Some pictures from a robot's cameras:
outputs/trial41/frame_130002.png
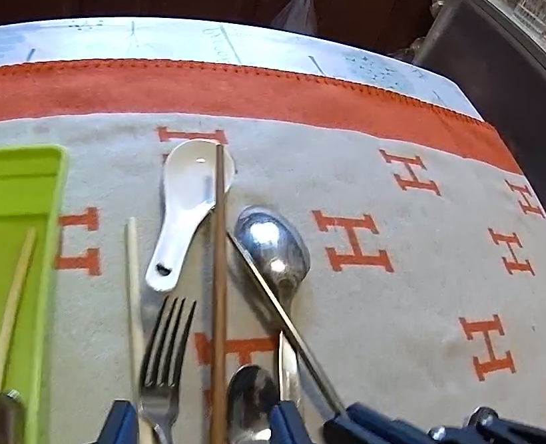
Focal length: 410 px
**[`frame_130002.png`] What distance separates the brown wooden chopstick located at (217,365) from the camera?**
17.7 cm

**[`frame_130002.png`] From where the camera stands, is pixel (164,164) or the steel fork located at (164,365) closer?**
the steel fork located at (164,365)

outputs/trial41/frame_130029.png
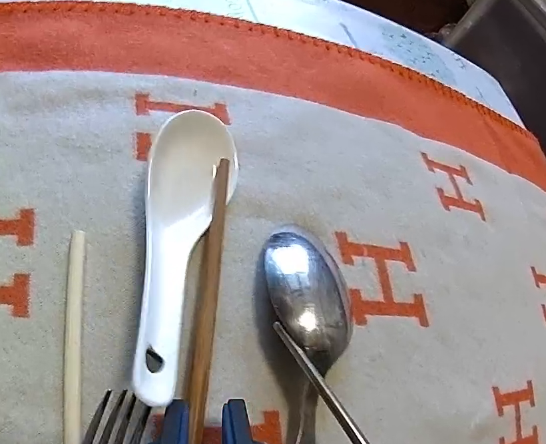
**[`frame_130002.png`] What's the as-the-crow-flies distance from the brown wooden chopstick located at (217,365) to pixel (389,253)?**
14.1 cm

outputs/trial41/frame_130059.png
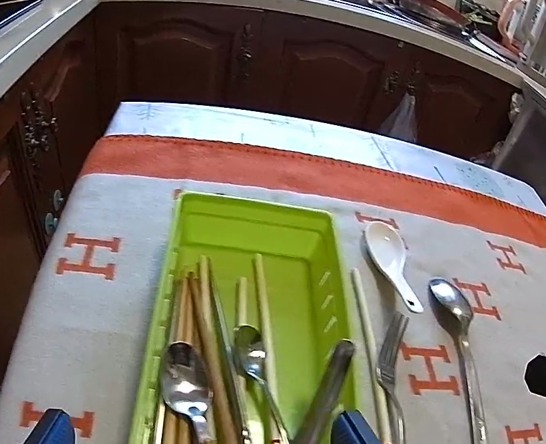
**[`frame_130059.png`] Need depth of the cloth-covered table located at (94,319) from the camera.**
25.3 cm

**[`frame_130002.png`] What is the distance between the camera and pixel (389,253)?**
26.3 cm

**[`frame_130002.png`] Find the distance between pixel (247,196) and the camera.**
25.3 cm

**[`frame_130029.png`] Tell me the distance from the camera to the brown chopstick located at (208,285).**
14.7 cm

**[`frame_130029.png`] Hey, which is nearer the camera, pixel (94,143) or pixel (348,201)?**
pixel (94,143)

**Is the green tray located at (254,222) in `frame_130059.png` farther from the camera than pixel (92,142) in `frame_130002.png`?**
yes

